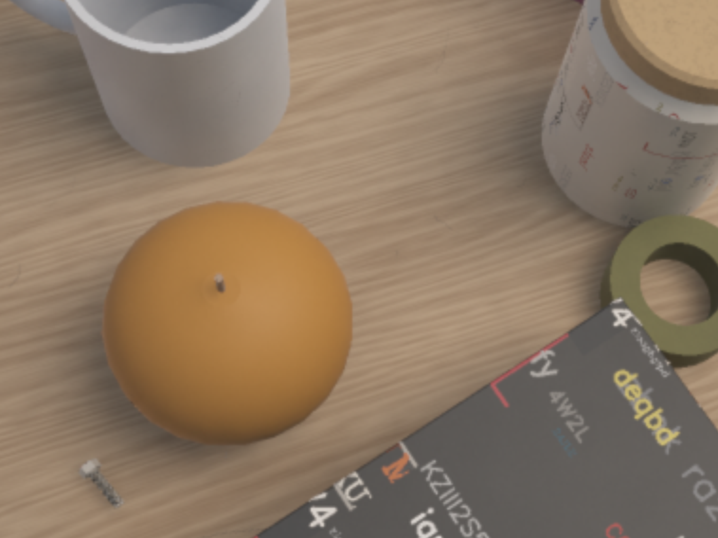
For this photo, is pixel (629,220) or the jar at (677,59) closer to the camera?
jar at (677,59)
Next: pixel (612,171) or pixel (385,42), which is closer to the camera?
pixel (612,171)
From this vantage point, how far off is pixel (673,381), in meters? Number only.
0.399
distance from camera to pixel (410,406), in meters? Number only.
0.458
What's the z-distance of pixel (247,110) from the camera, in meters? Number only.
0.456
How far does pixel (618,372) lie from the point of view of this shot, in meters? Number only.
0.399
